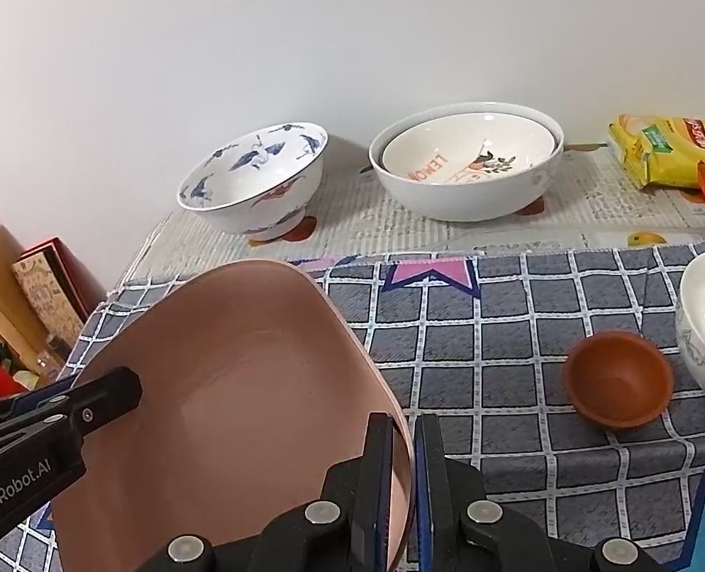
The distance separating the desk at 536,329 and point 221,416 is roughly 9.1 inches.
The distance separating point 254,357 and point 620,160 is roughly 17.7 inches.
The distance separating point 182,273 and point 450,331 is roughly 12.9 inches.
